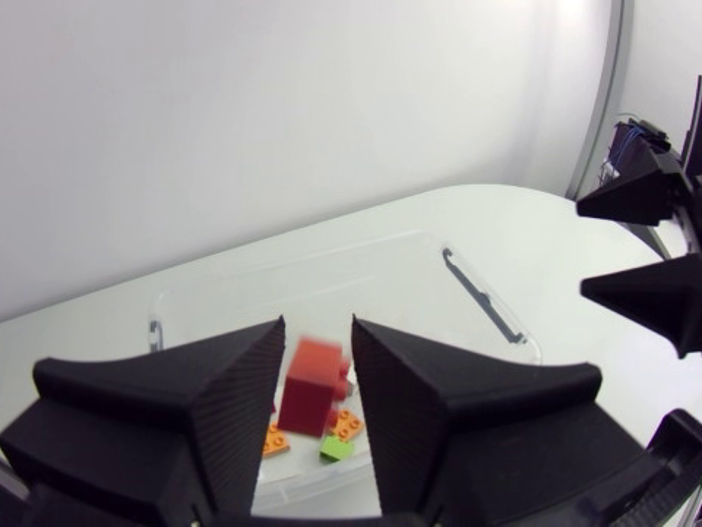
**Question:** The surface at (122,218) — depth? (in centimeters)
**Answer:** 42.4 cm

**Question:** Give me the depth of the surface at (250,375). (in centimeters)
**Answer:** 7.1 cm

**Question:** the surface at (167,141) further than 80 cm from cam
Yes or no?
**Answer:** no

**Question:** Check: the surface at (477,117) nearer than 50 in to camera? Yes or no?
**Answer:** yes

